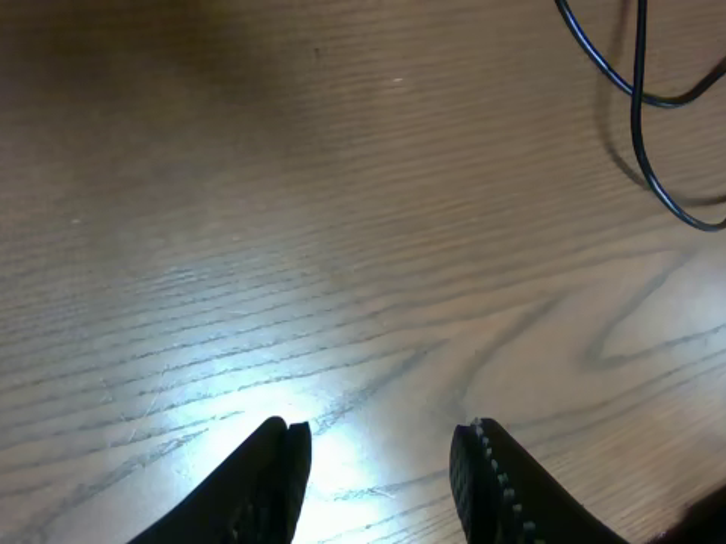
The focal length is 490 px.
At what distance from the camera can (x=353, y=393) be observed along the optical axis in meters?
0.24

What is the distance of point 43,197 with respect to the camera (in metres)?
0.18

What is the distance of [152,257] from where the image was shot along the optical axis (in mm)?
198

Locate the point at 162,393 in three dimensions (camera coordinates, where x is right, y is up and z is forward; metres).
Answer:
(-0.083, -0.051, 0.207)

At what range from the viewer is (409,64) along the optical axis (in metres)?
0.22

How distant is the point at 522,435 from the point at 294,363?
0.14 metres

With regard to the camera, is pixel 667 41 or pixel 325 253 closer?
pixel 325 253

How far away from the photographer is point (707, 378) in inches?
12.94

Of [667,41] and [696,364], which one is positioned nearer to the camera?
[667,41]

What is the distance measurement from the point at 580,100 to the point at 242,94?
176 millimetres

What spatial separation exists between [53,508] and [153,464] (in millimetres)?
39

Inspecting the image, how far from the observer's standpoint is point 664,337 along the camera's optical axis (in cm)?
30.8

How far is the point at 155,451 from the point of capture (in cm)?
21.0

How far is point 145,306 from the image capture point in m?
0.20

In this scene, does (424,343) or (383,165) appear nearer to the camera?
(383,165)

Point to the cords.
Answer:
[639,123]

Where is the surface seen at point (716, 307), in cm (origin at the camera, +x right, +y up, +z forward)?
(24.0, -2.4, 32.2)

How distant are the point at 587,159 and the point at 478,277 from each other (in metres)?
0.09
